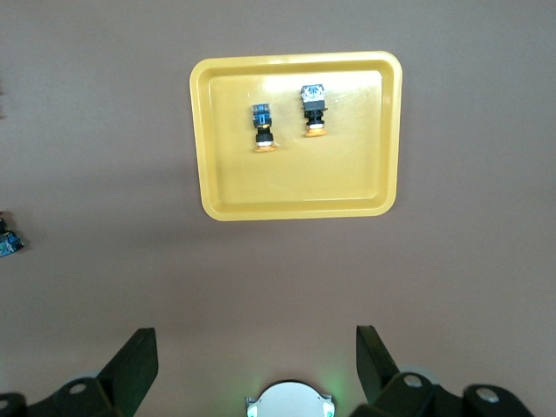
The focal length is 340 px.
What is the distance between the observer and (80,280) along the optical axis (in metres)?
0.659

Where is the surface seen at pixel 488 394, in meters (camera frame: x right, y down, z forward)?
(0.059, 0.052, 0.094)

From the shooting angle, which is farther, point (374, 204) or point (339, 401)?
point (339, 401)

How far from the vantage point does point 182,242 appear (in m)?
0.632

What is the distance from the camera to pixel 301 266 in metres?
0.638

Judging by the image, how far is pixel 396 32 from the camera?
0.527 meters

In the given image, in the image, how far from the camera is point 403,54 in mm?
536

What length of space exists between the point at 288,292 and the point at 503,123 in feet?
1.565

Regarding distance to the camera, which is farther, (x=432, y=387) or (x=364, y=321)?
(x=364, y=321)

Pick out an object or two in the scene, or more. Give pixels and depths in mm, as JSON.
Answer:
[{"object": "yellow tray", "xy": [211, 139], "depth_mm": 576}]

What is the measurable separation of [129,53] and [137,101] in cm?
7.5

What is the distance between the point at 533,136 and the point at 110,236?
2.511 ft

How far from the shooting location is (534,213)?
0.599 metres

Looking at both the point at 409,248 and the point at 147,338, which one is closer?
the point at 147,338

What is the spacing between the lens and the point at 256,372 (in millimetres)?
705

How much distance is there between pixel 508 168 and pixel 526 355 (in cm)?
39.4

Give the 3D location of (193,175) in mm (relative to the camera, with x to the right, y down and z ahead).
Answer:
(-149, -58, 597)

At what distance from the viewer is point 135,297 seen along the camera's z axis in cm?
66.5
